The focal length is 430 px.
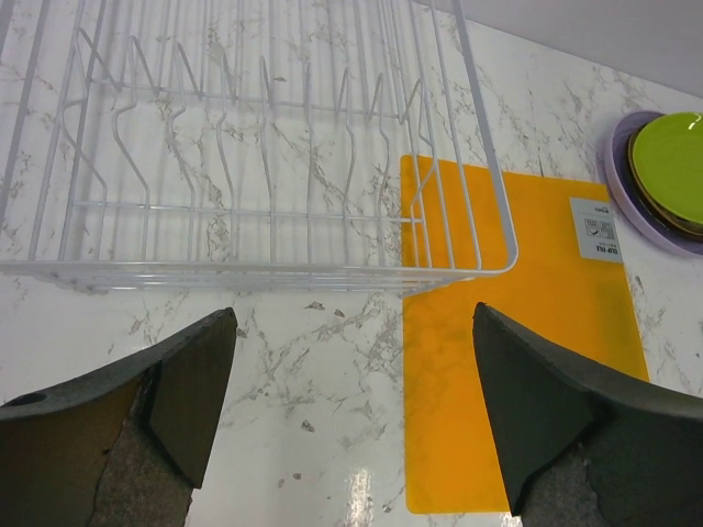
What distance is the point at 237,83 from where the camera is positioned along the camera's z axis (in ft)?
1.318

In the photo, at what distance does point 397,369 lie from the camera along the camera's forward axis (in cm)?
35.0

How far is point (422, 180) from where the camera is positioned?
0.422m

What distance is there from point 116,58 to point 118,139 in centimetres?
8.9

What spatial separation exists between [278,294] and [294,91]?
8.15 inches

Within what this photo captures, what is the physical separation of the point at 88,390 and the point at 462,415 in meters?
0.320

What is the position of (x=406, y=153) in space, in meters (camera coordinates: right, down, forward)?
(0.049, -0.112, 0.431)

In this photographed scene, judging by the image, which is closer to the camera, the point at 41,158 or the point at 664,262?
the point at 41,158

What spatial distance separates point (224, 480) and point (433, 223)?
0.273m

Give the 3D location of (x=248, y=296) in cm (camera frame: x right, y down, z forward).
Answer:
(-8.5, 2.5, 33.5)

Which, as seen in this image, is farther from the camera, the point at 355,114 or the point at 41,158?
the point at 355,114

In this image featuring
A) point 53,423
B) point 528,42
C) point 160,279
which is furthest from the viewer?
point 528,42

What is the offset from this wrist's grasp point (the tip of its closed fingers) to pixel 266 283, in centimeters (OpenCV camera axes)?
(-7.1, -0.4, 19.1)

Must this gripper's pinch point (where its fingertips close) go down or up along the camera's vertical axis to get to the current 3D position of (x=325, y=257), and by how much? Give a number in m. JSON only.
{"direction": "up", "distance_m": 0.025}

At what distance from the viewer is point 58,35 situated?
0.366 meters

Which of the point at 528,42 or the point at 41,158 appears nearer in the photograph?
the point at 41,158

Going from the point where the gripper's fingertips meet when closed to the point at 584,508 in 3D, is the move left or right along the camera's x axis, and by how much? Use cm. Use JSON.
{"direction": "right", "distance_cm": 4.3}

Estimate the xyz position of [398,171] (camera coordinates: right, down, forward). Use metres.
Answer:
(0.039, -0.091, 0.420)

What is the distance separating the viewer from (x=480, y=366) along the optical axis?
0.139 metres

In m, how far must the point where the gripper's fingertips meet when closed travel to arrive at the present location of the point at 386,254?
0.239

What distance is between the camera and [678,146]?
50.9 cm

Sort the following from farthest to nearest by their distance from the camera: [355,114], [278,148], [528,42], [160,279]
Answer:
1. [528,42]
2. [355,114]
3. [278,148]
4. [160,279]

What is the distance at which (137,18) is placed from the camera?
395 millimetres

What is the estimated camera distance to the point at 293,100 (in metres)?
0.414

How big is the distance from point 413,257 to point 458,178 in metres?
0.106

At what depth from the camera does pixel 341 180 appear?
0.398 metres

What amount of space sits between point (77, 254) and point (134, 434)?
0.929 ft
